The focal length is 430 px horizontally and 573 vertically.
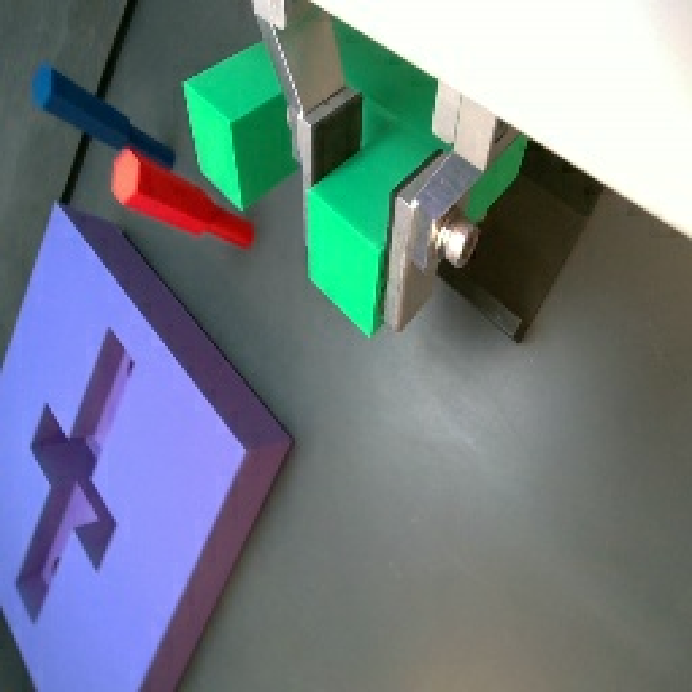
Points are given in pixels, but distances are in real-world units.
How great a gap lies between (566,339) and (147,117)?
351mm

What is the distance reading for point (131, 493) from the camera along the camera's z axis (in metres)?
0.279

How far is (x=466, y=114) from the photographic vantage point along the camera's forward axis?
0.329 ft

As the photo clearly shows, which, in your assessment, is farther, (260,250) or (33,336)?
(33,336)

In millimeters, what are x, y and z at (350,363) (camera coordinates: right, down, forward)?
(8, 7, 272)

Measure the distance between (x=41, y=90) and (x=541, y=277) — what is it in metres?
0.309

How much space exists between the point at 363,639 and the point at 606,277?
0.208 meters

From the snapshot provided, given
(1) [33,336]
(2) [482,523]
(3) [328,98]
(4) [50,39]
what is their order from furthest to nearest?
(4) [50,39] → (1) [33,336] → (2) [482,523] → (3) [328,98]

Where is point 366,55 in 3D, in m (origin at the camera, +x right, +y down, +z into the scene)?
(0.013, -0.098, 0.187)

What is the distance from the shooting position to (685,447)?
7.71 inches

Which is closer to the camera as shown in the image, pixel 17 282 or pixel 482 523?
pixel 482 523

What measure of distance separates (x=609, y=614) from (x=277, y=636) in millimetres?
200

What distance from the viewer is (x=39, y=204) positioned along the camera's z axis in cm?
39.7

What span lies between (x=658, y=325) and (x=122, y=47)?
441 millimetres

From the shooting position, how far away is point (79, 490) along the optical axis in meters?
0.333

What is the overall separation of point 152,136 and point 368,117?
0.270 m

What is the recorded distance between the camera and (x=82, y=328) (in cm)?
30.8

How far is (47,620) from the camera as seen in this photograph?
1.026 feet

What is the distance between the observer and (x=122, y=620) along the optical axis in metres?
0.278

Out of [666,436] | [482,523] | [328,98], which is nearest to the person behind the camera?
[328,98]

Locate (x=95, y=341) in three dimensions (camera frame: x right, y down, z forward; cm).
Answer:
(-17.3, -0.4, 30.0)

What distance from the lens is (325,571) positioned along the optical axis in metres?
0.274

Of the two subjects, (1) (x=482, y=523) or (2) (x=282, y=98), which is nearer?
(2) (x=282, y=98)
